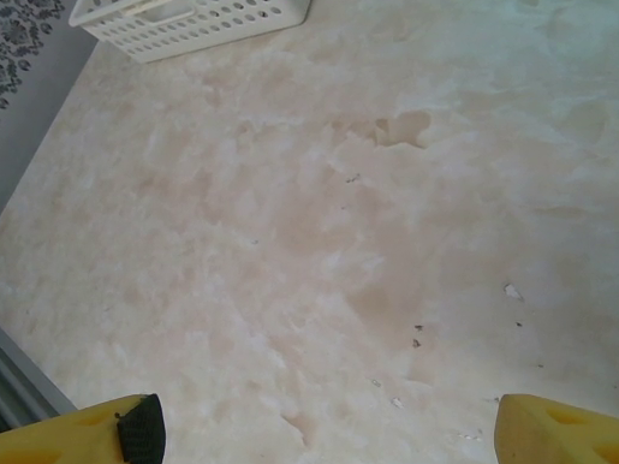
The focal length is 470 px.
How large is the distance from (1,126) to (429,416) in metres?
0.666

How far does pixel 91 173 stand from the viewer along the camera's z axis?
51.2 cm

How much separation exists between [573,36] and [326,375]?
238 millimetres

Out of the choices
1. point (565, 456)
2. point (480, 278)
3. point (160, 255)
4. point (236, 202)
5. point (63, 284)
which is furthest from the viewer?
point (63, 284)

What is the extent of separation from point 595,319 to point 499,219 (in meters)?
0.067

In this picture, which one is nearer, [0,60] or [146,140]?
[146,140]

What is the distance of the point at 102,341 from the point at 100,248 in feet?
0.319

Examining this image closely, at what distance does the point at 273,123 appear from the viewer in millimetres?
377

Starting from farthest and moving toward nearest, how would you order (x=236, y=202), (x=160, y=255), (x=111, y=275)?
(x=111, y=275) → (x=160, y=255) → (x=236, y=202)

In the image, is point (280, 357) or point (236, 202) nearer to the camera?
point (280, 357)

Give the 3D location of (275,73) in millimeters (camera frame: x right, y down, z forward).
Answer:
(-28, -133, 400)

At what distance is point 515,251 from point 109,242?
0.356m

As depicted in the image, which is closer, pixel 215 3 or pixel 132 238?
pixel 215 3

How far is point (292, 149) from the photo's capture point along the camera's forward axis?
0.354 meters

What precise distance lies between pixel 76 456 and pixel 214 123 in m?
0.379

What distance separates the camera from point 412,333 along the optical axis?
0.249 meters

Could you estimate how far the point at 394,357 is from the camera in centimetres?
25.0

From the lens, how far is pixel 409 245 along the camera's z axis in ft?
0.887

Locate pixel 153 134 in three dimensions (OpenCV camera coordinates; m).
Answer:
(-0.154, -0.097, 0.473)

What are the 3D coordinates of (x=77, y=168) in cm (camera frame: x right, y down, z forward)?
(-25.9, -7.1, 53.7)

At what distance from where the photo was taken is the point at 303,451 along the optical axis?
0.258 meters

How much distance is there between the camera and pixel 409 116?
306 millimetres

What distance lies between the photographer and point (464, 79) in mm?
292
